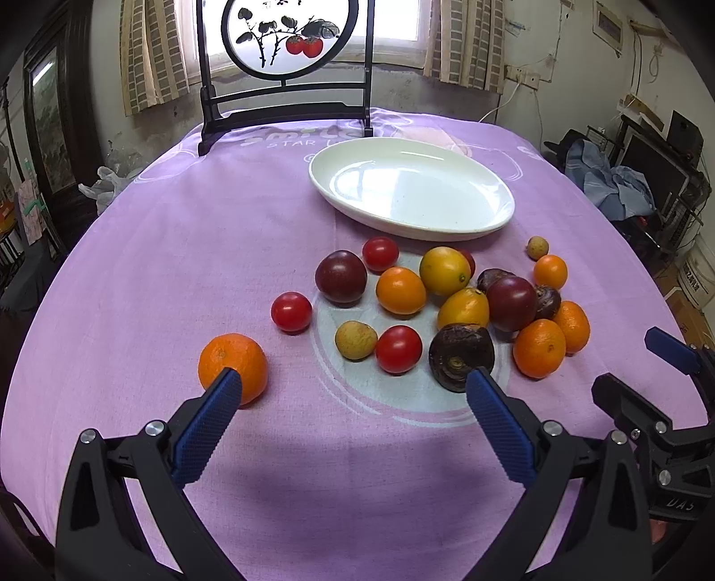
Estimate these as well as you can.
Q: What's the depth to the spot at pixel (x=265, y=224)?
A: Somewhere near 27.9 centimeters.
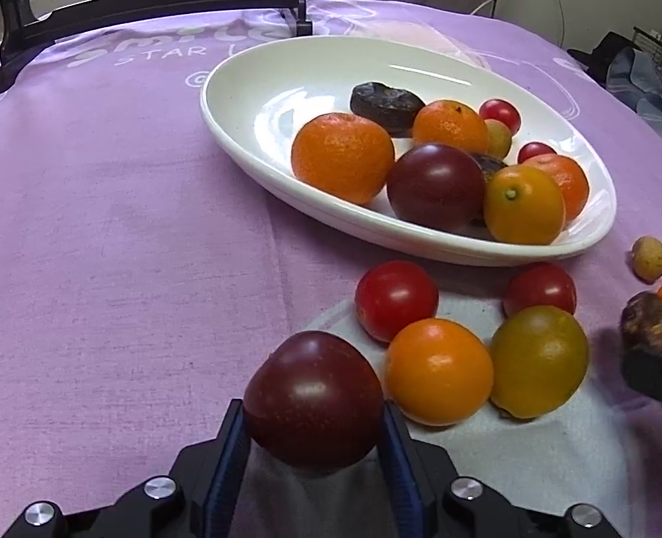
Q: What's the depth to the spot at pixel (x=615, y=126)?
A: Somewhere near 35.2 centimeters.
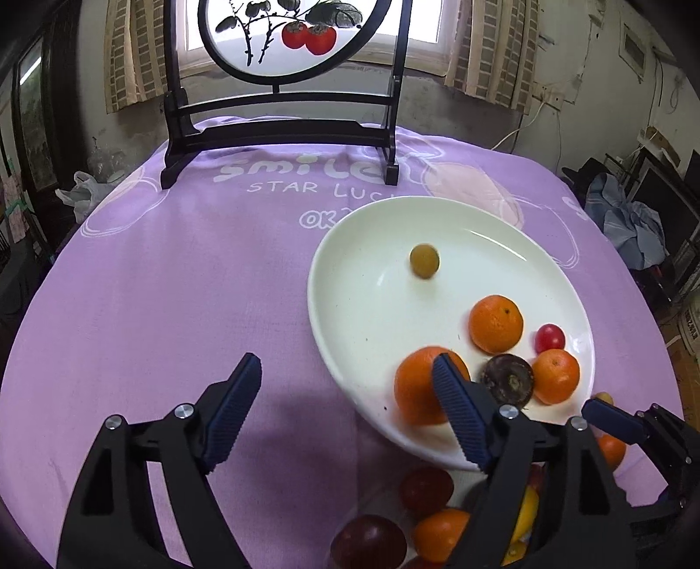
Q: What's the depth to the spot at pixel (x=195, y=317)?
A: Somewhere near 18.9 centimeters.
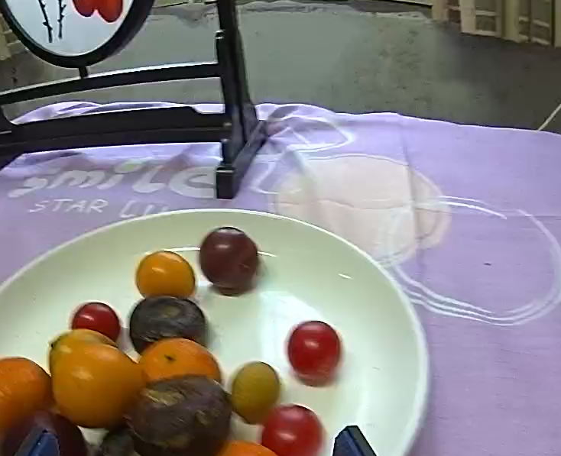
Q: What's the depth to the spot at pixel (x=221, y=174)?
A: Somewhere near 42.9 centimeters.
